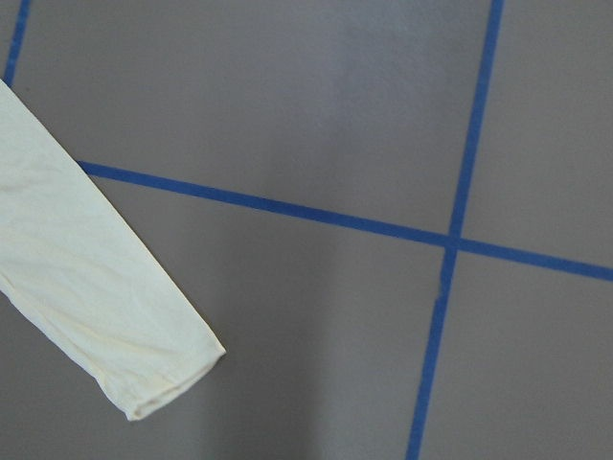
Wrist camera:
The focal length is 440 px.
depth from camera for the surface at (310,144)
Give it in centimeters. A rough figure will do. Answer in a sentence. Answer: In this image, the depth of the surface at (310,144) is roughly 36cm.
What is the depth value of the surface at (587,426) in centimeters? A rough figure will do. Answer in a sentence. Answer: In this image, the depth of the surface at (587,426) is roughly 34cm.
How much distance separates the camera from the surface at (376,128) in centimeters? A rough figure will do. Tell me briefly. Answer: From the lens, the surface at (376,128) is about 36cm away.
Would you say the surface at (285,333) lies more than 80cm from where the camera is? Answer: no
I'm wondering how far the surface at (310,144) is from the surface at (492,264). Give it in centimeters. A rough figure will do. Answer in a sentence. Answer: From the surface at (492,264) to the surface at (310,144) it is 17cm.
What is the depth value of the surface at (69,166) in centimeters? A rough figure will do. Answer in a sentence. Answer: Judging by eye, the surface at (69,166) is 38cm from the camera.
